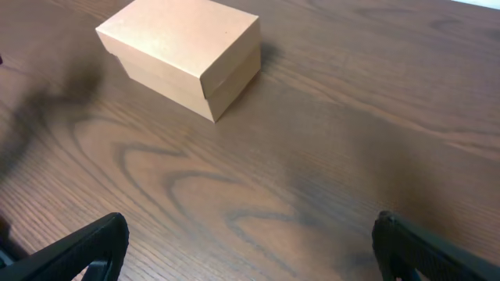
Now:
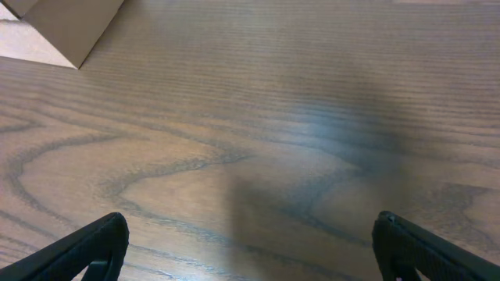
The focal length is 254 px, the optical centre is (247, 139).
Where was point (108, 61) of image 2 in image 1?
[235, 124]
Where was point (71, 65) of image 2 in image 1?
[212, 120]
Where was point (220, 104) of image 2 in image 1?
[305, 181]
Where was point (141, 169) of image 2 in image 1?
[247, 209]
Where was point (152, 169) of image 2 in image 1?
[254, 211]
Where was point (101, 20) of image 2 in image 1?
[236, 93]
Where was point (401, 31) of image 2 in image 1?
[441, 168]
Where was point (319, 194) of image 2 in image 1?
[356, 264]
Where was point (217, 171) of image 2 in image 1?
[295, 226]
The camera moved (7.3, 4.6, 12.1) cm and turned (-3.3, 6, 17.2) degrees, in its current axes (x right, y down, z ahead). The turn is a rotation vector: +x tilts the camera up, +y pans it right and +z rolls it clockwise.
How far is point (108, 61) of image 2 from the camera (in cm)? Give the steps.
In image 1: (235, 124)
Lens distortion: small
Without the rotation = (235, 124) rotated by (3.3, -6, -17.2) degrees = (202, 118)
Shift in x = 202 - 108 = 94 px
Pixels from centre = 202 - 247 = -45 px
Depth = (focal length · move right - pixels from centre · move ahead) / shift = (254 · 7.3 - (-45) · 12.1) / 94 = (1854.2 - (-544.5)) / 94 = 2398.7 / 94 = 25.5 cm
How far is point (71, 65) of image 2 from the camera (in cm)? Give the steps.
In image 1: (212, 120)
Lens distortion: small
Without the rotation = (212, 120) rotated by (3.3, -6, -17.2) degrees = (178, 120)
Shift in x = 178 - 71 = 107 px
Pixels from centre = 178 - 247 = -69 px
Depth = (focal length · move right - pixels from centre · move ahead) / shift = (254 · 7.3 - (-69) · 12.1) / 107 = (1854.2 - (-834.9)) / 107 = 2689.1 / 107 = 25.1 cm
